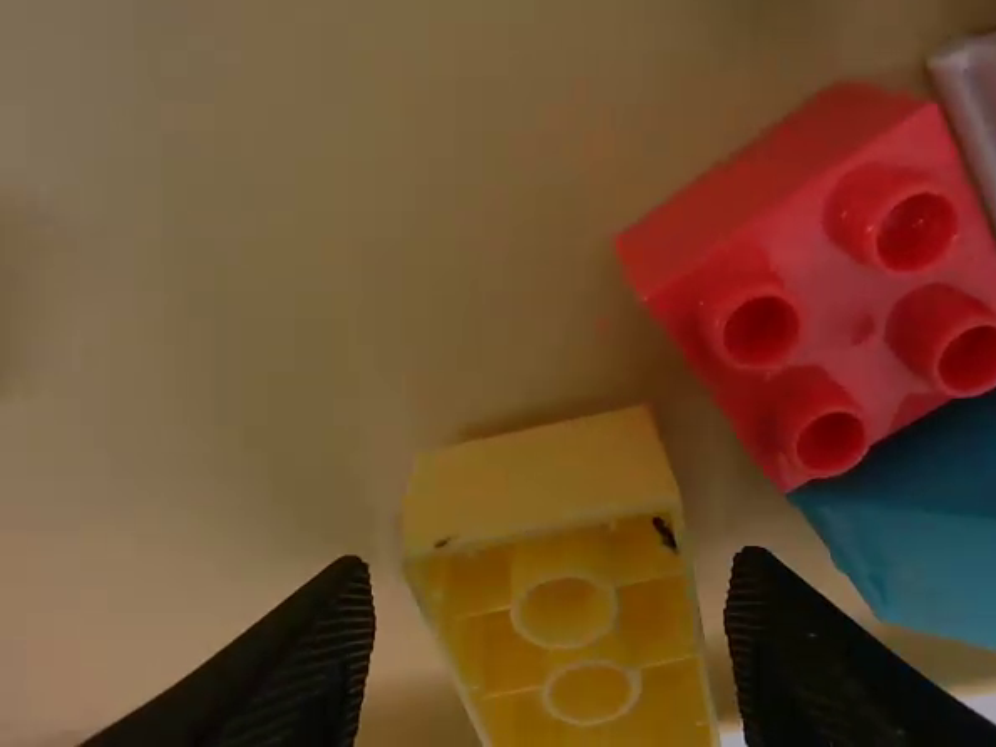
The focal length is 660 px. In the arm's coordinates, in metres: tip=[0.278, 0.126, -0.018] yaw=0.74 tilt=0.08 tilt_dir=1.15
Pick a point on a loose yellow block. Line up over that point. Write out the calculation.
Loose yellow block: at (544, 486)
Where the gripper would land: (553, 588)
Error right in the picture ≈ -0.002 m
Error up in the picture ≈ 0.022 m
Picture right, in the arm's axes = (cos(yaw), sin(yaw)) = (cos(0.74), sin(0.74)) = (0.738, 0.674)
Picture up, in the arm's axes = (-sin(yaw), cos(yaw)) = (-0.674, 0.738)
Move = error right × picture right + error up × picture up = -0.002 × (0.738, 0.674) + 0.022 × (-0.674, 0.738) = (-0.016, 0.015) m
Goal = tip + move = (0.278, 0.126) + (-0.016, 0.015) = (0.262, 0.141) m
Length of the move = √((-0.016)² + 0.015²) = 0.022 m
Lined up before moving (within 0.02 m)? 0.022 ≥ 0.02, so no
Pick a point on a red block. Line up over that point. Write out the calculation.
Red block: at (854, 278)
Where the gripper would land: (553, 588)
Error right in the picture ≈ 0.030 m
Error up in the picture ≈ 0.050 m
Picture right, in the arm's axes = (cos(yaw), sin(yaw)) = (cos(0.74), sin(0.74)) = (0.738, 0.674)
Picture up, in the arm's axes = (-sin(yaw), cos(yaw)) = (-0.674, 0.738)
Move = error right × picture right + error up × picture up = 0.030 × (0.738, 0.674) + 0.050 × (-0.674, 0.738) = (-0.012, 0.057) m
Goal = tip + move = (0.278, 0.126) + (-0.012, 0.057) = (0.266, 0.183) m
Length of the move = √((-0.012)² + 0.057²) = 0.058 m
Lined up before moving (within 0.02 m)? 0.058 ≥ 0.02, so no
